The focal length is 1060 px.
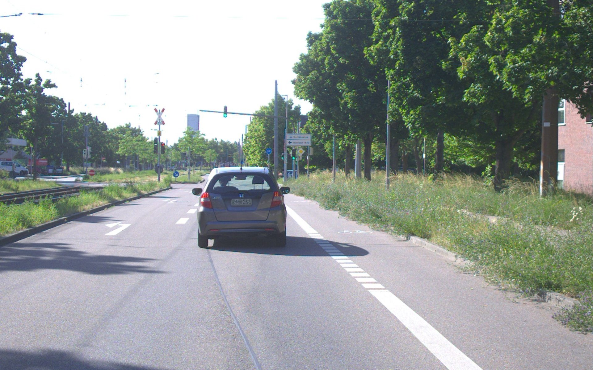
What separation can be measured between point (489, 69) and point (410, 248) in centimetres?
1334

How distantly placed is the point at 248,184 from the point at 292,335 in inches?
368

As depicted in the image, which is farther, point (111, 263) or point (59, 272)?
point (111, 263)

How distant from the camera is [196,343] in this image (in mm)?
9240

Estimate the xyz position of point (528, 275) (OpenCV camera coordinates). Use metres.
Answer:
(2.70, 1.08, 12.21)

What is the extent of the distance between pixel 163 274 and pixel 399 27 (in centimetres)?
2306

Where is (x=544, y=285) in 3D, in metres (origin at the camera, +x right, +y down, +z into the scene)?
(2.85, 1.18, 12.05)

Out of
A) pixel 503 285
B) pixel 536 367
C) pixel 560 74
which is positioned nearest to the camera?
pixel 536 367

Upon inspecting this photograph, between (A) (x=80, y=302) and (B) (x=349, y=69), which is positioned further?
(B) (x=349, y=69)

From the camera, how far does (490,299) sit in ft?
40.1

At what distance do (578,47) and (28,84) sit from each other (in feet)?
154

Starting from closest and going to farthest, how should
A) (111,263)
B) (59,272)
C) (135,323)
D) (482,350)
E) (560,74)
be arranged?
(482,350) → (135,323) → (59,272) → (111,263) → (560,74)

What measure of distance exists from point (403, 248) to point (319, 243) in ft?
6.56

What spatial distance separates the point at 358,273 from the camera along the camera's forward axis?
1515cm

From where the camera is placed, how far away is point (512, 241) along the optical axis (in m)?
15.1

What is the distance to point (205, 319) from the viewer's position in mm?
10465

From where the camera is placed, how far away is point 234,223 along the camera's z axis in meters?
18.7

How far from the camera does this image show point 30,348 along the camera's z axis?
8.89 m

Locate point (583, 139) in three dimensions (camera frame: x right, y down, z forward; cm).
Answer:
(1883, -271, 6899)

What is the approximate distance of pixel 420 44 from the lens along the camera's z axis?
35.0 meters

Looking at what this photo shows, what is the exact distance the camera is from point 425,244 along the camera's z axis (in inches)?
793

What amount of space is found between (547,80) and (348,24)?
31447 mm

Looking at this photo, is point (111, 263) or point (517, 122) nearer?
point (111, 263)
